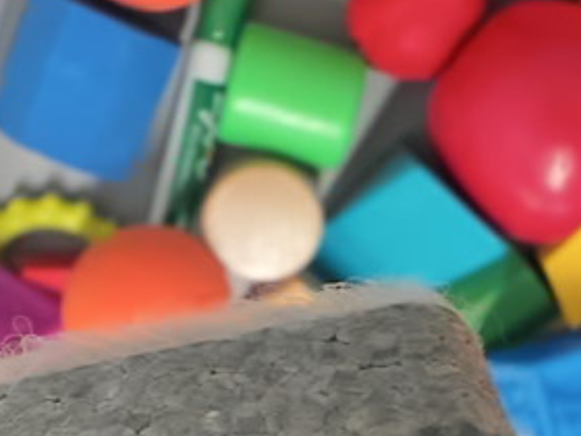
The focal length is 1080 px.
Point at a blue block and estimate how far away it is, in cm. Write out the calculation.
Pixel: (86, 77)
Edge pixels: (10, 58), (154, 110)
Apparent size = sqrt((154 - 10)^2 + (110 - 58)^2) = 153 px
Real size: about 4.9 cm
Depth = focal length * real size / apparent size = 1080 * 4.9 / 153 = 34.6 cm
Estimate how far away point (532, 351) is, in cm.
37.3
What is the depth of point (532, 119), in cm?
33.6
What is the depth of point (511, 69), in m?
0.34
